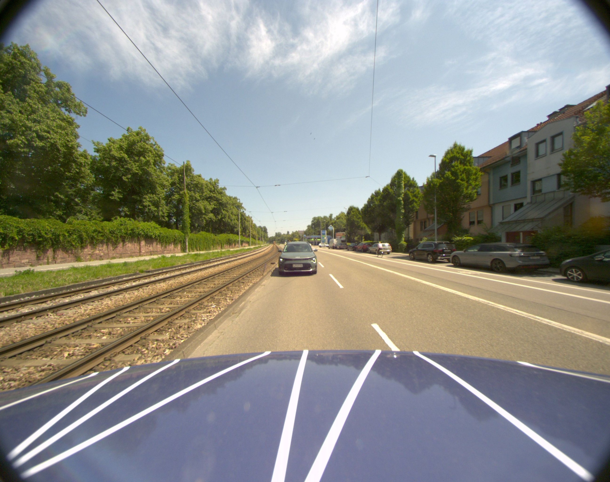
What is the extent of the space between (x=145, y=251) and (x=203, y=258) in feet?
27.3

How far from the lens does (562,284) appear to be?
337 inches

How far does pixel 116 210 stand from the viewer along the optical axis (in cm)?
3007

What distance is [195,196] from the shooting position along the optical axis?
1385 inches

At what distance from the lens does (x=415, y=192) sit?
30.6 metres

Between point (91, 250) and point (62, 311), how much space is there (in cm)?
1549

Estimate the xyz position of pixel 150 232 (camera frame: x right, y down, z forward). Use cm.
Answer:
(-1601, -110, 2210)

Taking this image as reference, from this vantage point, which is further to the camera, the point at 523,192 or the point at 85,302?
the point at 523,192

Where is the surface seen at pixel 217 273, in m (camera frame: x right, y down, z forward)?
(-5.12, 1.71, 12.29)

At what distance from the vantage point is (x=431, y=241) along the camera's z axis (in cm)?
2284

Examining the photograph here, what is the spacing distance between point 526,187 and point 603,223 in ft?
24.2

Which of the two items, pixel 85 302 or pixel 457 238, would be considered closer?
pixel 85 302

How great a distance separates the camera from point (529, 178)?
645 inches

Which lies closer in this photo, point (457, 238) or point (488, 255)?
point (488, 255)

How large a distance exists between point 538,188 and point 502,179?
14.2 feet

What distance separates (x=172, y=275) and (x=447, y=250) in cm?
1865

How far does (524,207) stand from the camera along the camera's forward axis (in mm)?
16625

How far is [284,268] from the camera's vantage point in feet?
30.9

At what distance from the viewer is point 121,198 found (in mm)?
26907

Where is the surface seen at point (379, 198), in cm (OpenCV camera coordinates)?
(1129, -692, 3279)

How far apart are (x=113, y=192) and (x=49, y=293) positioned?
21.9m

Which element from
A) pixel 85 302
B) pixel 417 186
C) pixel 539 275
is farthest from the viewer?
pixel 417 186

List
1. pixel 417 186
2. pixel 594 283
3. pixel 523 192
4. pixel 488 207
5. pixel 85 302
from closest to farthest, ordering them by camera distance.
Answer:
pixel 85 302
pixel 594 283
pixel 523 192
pixel 488 207
pixel 417 186
